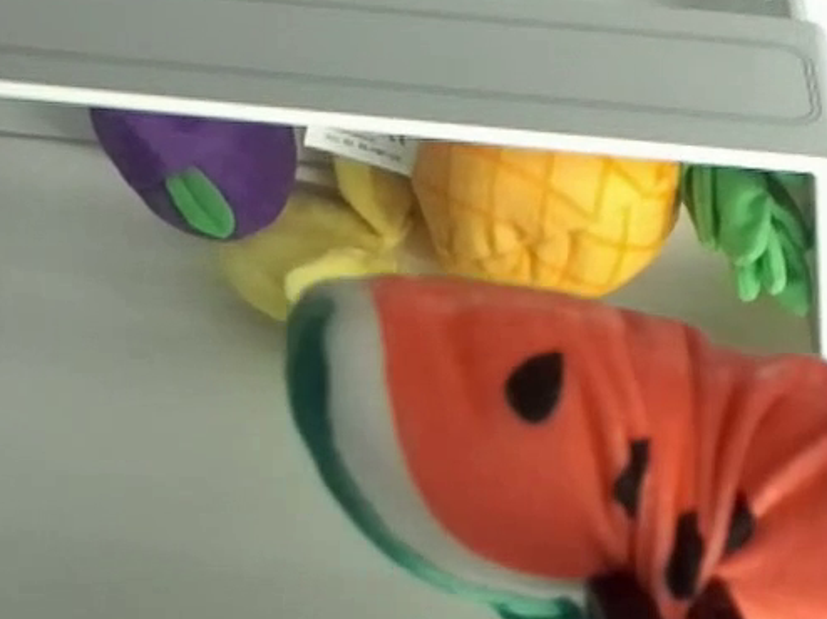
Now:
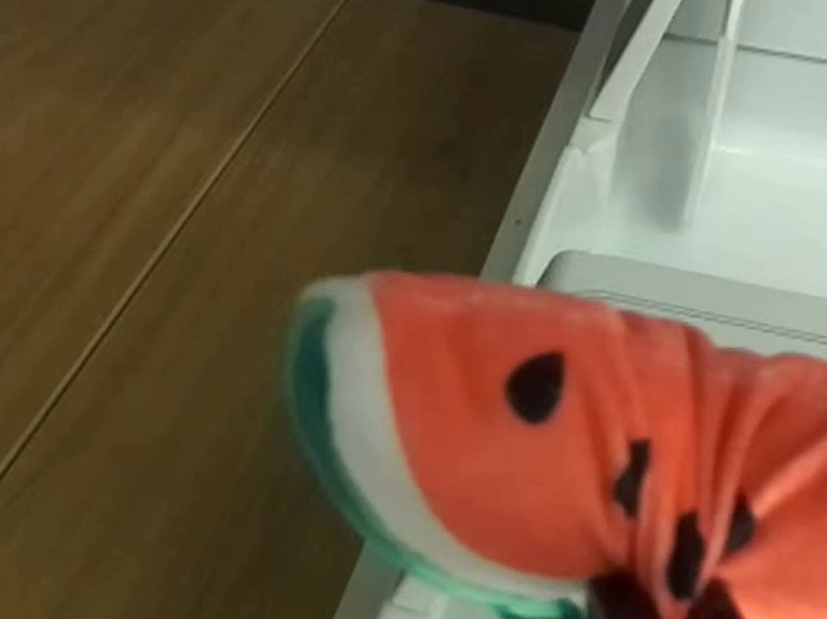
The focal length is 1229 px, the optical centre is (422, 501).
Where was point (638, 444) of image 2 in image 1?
moved
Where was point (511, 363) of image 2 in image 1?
moved
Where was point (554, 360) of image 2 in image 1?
moved
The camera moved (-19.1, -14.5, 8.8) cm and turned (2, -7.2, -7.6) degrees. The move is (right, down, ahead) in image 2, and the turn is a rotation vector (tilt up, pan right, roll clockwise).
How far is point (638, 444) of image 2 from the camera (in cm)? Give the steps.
Same point in image 1: it moved, so can't triangulate
Depth by eye ≈ 16.4 cm
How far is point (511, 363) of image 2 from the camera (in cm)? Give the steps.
Same point in image 1: it moved, so can't triangulate
Depth by eye ≈ 16.8 cm
